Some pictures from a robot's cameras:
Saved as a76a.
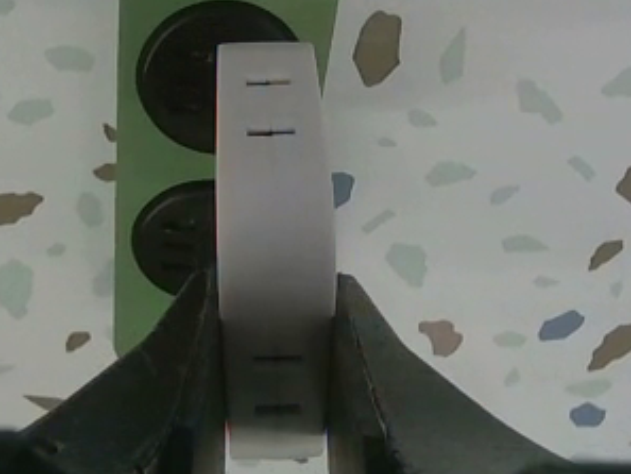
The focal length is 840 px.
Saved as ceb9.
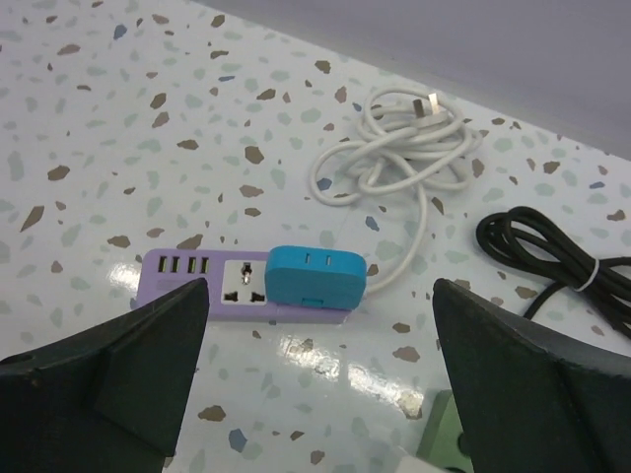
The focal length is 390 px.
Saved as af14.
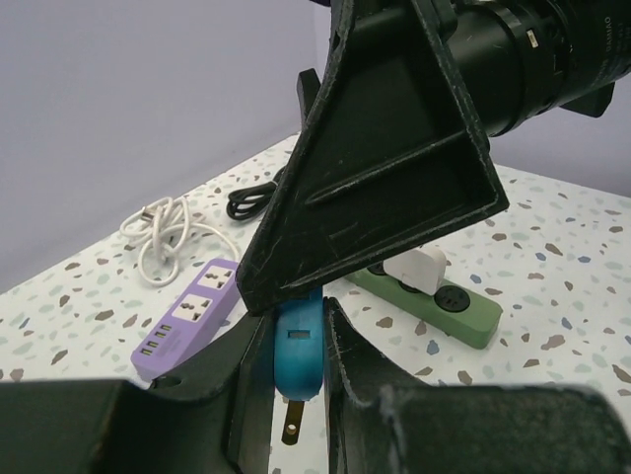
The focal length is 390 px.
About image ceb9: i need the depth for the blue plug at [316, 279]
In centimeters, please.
Roughly 24.2 centimetres
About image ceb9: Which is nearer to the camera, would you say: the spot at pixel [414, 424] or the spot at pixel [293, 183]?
The spot at pixel [414, 424]
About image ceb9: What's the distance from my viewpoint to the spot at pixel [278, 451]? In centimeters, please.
Roughly 27.5 centimetres
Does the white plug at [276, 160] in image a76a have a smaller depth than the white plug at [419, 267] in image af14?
Yep
